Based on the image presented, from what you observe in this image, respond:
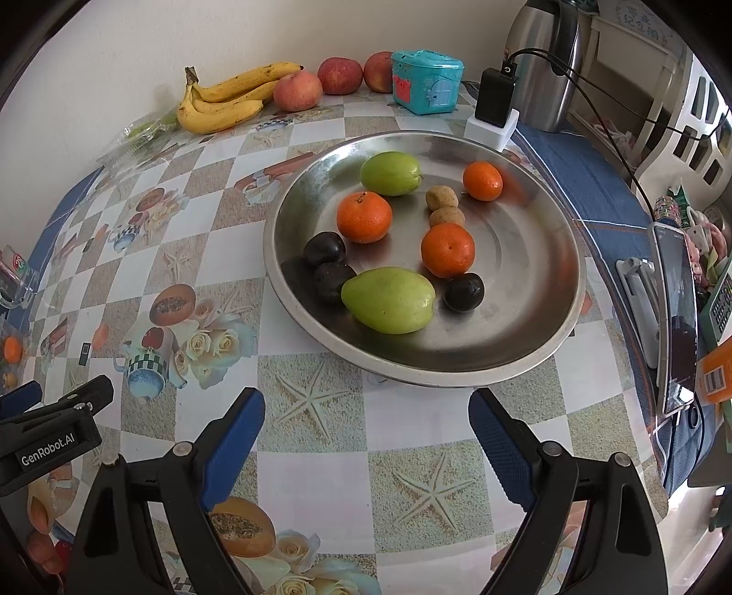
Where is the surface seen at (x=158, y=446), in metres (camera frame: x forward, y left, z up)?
(0.144, 0.148, -0.095)

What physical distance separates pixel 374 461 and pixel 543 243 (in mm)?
204

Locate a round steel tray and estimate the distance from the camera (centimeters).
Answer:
(540,348), 13.2 centimeters

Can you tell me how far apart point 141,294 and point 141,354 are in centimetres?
6.4

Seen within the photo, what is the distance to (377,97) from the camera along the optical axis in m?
0.337

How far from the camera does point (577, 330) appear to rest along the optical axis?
0.546 feet

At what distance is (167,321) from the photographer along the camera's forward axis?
0.612 feet

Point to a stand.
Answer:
[647,320]

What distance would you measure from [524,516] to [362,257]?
0.679ft

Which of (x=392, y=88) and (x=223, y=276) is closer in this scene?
(x=223, y=276)

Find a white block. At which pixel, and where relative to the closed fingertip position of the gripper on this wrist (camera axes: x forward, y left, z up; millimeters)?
[489,133], offset (117, -141, 242)

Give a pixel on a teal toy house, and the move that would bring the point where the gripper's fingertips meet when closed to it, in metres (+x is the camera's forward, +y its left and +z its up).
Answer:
[428,87], offset (0.131, -0.079, 0.322)

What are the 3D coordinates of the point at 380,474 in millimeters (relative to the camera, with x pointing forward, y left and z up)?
(138, -9, -89)

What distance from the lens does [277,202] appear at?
189 mm

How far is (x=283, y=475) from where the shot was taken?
0.139 metres

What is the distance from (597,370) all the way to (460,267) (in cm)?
13.3

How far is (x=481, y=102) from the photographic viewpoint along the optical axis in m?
0.225

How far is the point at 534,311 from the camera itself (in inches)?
6.71

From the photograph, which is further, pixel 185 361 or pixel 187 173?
pixel 187 173

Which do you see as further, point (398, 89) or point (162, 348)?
point (398, 89)

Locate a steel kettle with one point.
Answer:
(536,90)

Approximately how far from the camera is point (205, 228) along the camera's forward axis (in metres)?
0.229
